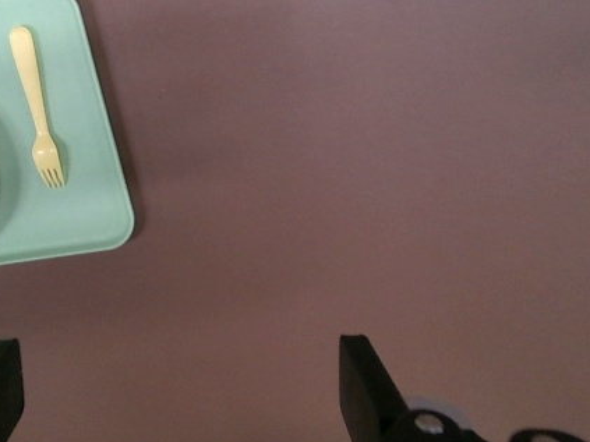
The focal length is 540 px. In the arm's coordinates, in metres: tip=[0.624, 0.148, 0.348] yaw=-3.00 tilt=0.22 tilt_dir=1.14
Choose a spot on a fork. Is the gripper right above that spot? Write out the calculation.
Fork: at (48, 162)
Where the gripper would land: (247, 100)
Offset right in the image ≈ -0.192 m
Offset up in the image ≈ -0.063 m
Image right, in the arm's axes = (cos(yaw), sin(yaw)) = (cos(-3.00), sin(-3.00)) = (-0.990, -0.141)
Image up, in the arm's axes = (-sin(yaw), cos(yaw)) = (0.141, -0.990)
Move = offset right × image right + offset up × image up = -0.192 × (-0.990, -0.141) + (-0.063) × (0.141, -0.990) = (0.181, 0.089) m
Target = tip + move = (0.624, 0.148) + (0.181, 0.089) = (0.805, 0.237) m
Length of the move = √(0.181² + 0.089²) = 0.202 m
Lined up (within 0.02 m)? 0.202 ≥ 0.02, so no
